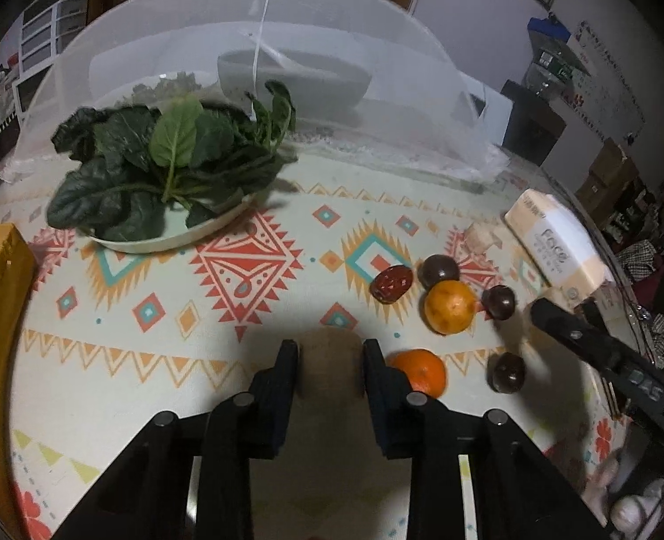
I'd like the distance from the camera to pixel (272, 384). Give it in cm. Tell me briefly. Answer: Relative to the camera, pixel (272, 384) sits at a depth of 8.6 cm.
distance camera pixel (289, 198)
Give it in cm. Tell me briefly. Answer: Seen from the camera, pixel (289, 198) lies at a depth of 21.1 cm.
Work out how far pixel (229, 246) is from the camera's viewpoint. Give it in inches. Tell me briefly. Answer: Pixel (229, 246) lies at roughly 6.7 in from the camera.
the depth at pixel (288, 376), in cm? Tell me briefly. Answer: The camera is separated from pixel (288, 376) by 9.1 cm.
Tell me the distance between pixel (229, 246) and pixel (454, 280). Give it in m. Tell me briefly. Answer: Pixel (229, 246) and pixel (454, 280) are 0.153 m apart.
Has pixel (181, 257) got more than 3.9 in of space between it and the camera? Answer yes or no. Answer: yes
